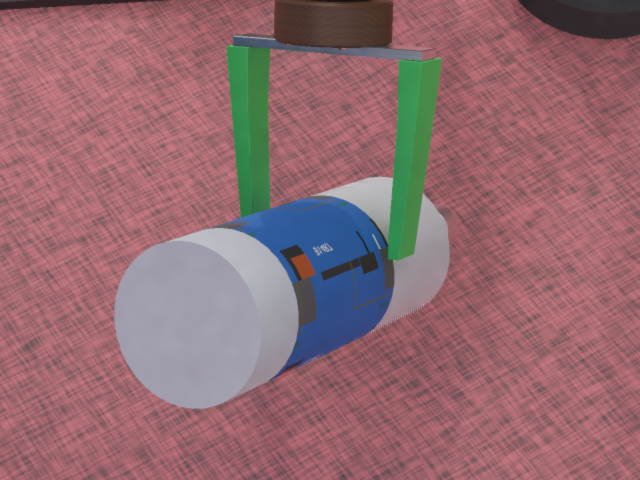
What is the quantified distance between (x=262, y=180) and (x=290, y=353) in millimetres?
160

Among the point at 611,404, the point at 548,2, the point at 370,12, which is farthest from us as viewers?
the point at 548,2

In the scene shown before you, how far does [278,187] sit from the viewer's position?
1331 millimetres

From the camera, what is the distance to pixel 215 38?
1416mm

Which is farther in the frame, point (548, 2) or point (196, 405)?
point (548, 2)

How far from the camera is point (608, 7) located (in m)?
1.41

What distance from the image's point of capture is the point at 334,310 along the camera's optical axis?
3.423 ft

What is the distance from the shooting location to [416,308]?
3.841 feet

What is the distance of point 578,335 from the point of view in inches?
49.78

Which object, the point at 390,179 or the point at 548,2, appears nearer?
the point at 390,179

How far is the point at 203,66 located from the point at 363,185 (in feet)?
0.93

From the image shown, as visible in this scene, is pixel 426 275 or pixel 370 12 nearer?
pixel 370 12

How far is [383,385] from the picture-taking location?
1.23 m

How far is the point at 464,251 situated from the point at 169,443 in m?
0.25

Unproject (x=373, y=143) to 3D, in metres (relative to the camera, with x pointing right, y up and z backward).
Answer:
(0.038, 0.068, -1.360)

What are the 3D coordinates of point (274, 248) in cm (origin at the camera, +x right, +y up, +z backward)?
(-2.4, -0.4, -101.3)

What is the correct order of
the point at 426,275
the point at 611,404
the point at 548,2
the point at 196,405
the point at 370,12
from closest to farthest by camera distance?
1. the point at 196,405
2. the point at 370,12
3. the point at 426,275
4. the point at 611,404
5. the point at 548,2

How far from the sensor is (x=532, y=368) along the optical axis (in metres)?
1.25

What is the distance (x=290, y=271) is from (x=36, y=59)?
0.45 meters

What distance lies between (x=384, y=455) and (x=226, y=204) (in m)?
0.22

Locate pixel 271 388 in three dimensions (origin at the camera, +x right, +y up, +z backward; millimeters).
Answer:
(-31, -94, -1229)

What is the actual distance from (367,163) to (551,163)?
0.423ft

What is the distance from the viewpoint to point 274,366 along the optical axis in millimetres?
1003
